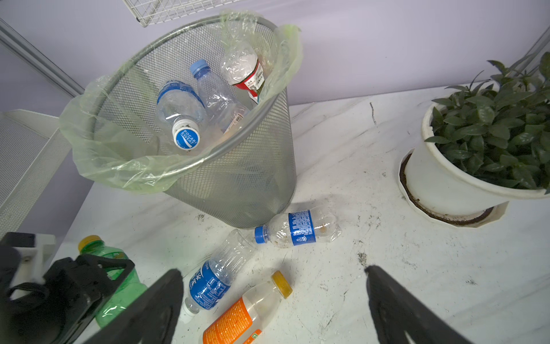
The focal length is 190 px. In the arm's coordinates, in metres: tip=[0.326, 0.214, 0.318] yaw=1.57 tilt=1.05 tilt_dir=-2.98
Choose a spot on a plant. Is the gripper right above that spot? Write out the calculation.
Plant: pixel (491, 125)
Spot straight below the gripper: (315, 290)
Error right in the image ≈ 0.239 m
Error up in the image ≈ 0.151 m
Image right, in the arm's axes = (cos(yaw), sin(yaw)) = (cos(1.57), sin(1.57)) = (0.001, 1.000)
Image up, in the arm's axes = (-sin(yaw), cos(yaw)) = (-1.000, 0.001)
Move = error right × image right + error up × image up = 0.239 × (0.001, 1.000) + 0.151 × (-1.000, 0.001) = (-0.151, 0.239) m
New position = tip + move = (0.326, 0.214) + (-0.151, 0.239) = (0.175, 0.453) m
Distance to move = √((-0.151)² + 0.239²) = 0.283 m
Lined up (within 0.02 m)? 0.283 ≥ 0.02, so no
